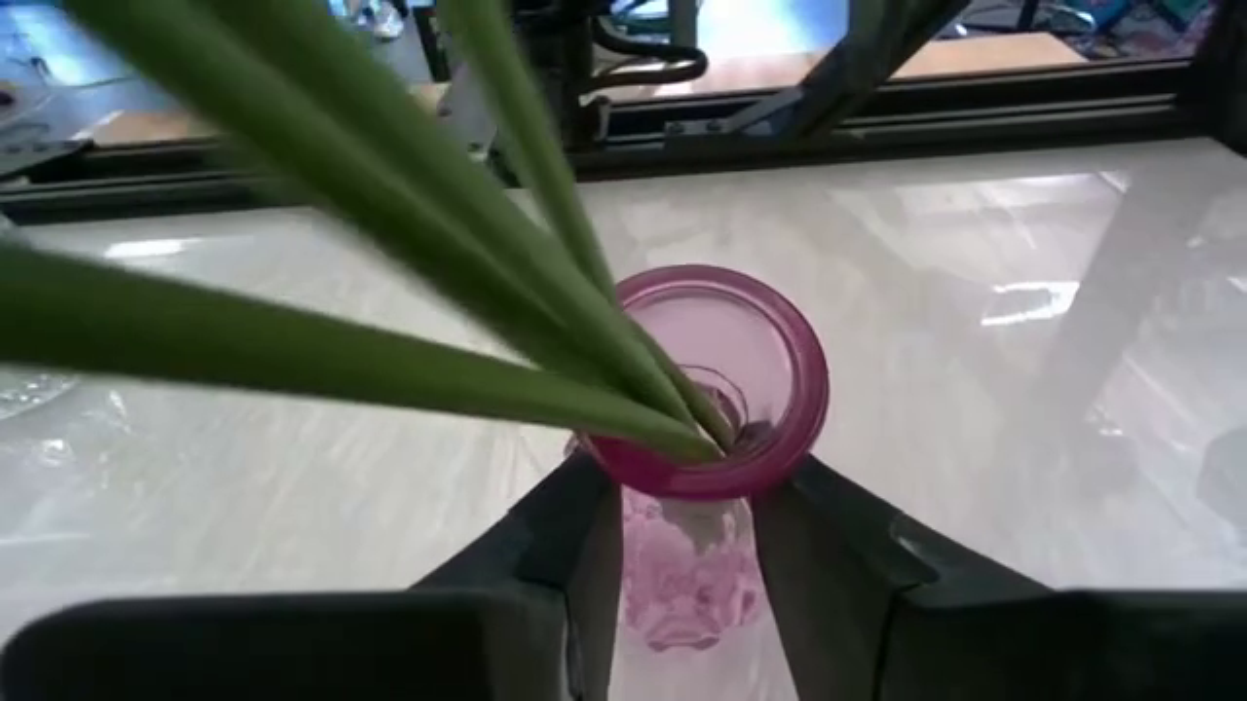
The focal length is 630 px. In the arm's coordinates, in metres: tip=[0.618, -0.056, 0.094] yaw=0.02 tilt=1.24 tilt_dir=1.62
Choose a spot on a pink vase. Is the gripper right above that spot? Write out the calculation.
Pink vase: pixel (733, 332)
Going straight down, the gripper lands at: (688, 466)
Gap right in the picture: about 0.008 m
Gap up in the picture: about 0.004 m
Picture right, in the arm's axes = (cos(yaw), sin(yaw)) = (cos(0.02), sin(0.02)) = (1.000, 0.020)
Picture up, in the arm's axes = (-sin(yaw), cos(yaw)) = (-0.020, 1.000)
Move = gap right * picture right + gap up * picture up = 0.008 * (1.000, 0.020) + 0.004 * (-0.020, 1.000) = (0.008, 0.004) m
Goal = tip + move = (0.618, -0.056) + (0.008, 0.004) = (0.626, -0.052) m
Distance to move = sqrt(0.008^2 + 0.004^2) = 0.009 m
Lined up (within 0.02 m)? 0.009 < 0.02, so yes
